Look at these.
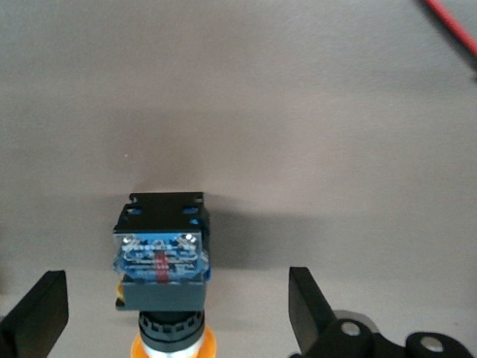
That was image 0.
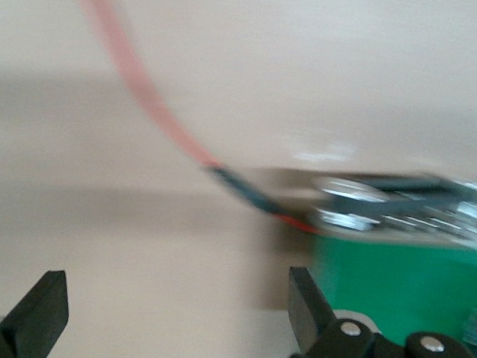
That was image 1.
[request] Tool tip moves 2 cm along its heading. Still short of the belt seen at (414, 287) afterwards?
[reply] yes
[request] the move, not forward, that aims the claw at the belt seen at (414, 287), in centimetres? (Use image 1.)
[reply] 14 right, 3 down
